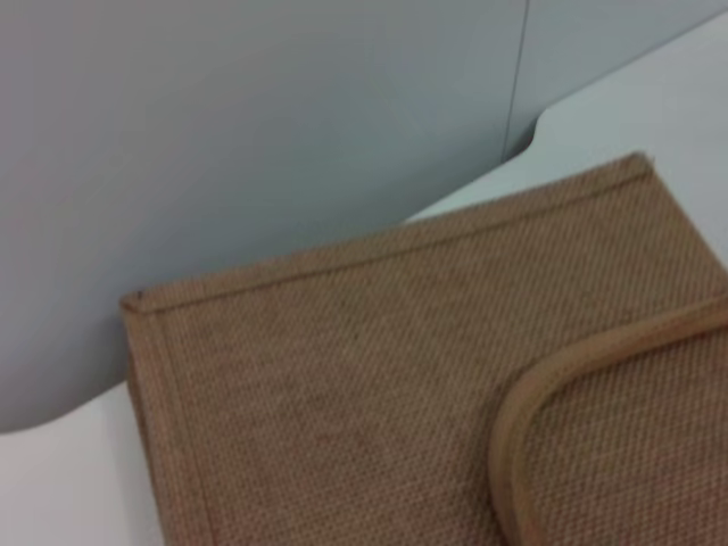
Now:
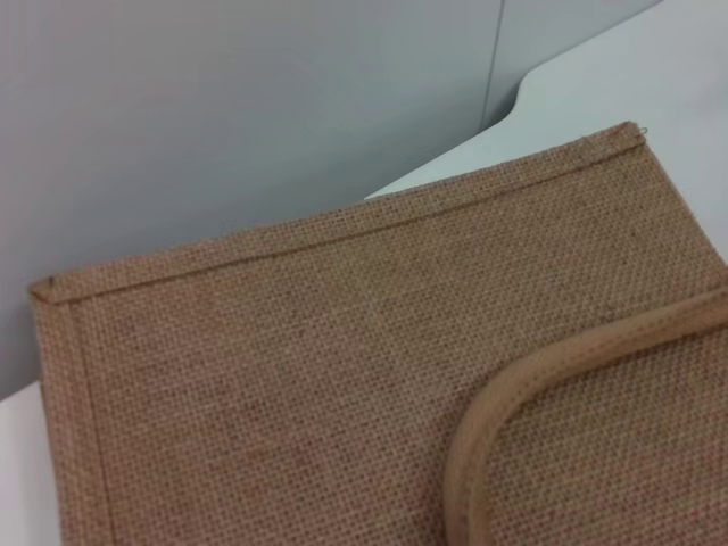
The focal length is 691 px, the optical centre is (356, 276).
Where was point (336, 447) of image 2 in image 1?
[391, 431]
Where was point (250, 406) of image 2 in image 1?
[315, 398]
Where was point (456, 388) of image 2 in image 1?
[494, 381]
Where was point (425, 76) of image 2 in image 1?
[454, 116]
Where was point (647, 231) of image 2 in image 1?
[659, 246]
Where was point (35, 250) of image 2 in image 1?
[126, 268]
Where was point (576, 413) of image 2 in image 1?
[600, 401]
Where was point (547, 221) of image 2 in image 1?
[568, 238]
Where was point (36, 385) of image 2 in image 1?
[124, 384]
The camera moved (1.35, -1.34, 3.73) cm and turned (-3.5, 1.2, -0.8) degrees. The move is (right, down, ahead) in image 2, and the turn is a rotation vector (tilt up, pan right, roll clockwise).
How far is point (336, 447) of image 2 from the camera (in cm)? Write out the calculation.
Same point in image 1: (391, 431)
Lens distortion: small
With the camera's turn undone = (391, 431) rotated by (3.5, -1.2, 0.8) degrees = (374, 387)
Shift in y = 387 - 447 = -60 px
Pixels from centre = 387 - 276 = 111 px
Depth = (focal length * move down - pixels from centre * move ahead) / shift = (691 * (-1.34) - 111 * 3.73) / (-60) = (-925.94 - 414.03) / (-60) = -1339.97 / (-60) = 22.3 cm
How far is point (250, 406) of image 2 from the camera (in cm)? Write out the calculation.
Same point in image 1: (315, 398)
Lens distortion: small
With the camera's turn undone = (315, 398) rotated by (3.5, -1.2, 0.8) degrees = (299, 354)
Shift in y = 354 - 406 = -52 px
Pixels from centre = 354 - 276 = 78 px
Depth = (focal length * move down - pixels from centre * move ahead) / shift = (691 * (-1.34) - 78 * 3.73) / (-52) = (-925.94 - 290.94) / (-52) = -1216.88 / (-52) = 23.4 cm
